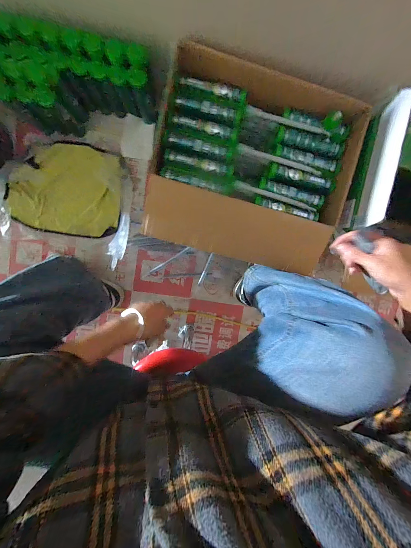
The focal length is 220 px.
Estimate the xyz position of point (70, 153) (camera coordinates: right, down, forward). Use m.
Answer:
(-0.414, -0.372, 0.653)

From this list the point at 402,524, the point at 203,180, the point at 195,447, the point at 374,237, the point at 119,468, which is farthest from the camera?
the point at 203,180

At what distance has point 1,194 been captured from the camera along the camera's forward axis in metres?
0.650

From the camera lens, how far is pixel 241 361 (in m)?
0.494

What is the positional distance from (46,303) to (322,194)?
0.697 m

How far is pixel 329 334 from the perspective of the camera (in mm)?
293

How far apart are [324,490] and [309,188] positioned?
575 millimetres

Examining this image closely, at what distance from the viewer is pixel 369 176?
48.1 centimetres

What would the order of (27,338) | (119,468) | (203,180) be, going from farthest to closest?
(203,180) → (27,338) → (119,468)

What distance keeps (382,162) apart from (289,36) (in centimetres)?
95.0

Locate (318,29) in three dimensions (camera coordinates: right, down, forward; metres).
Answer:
(0.494, -1.068, 0.905)

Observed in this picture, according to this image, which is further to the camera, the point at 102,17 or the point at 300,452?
the point at 102,17

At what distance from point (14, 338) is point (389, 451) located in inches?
21.61

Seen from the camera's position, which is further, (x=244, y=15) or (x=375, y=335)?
(x=244, y=15)

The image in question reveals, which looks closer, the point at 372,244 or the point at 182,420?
the point at 182,420

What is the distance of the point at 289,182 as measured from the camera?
1.804ft

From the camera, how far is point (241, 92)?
0.500m

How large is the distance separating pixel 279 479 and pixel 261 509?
0.027m

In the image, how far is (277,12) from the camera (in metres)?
0.871

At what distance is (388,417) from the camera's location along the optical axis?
263 mm

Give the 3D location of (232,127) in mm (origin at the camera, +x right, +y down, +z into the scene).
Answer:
(67, -359, 515)

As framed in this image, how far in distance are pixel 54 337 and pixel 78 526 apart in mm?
376

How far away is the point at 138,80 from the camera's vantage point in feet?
1.680
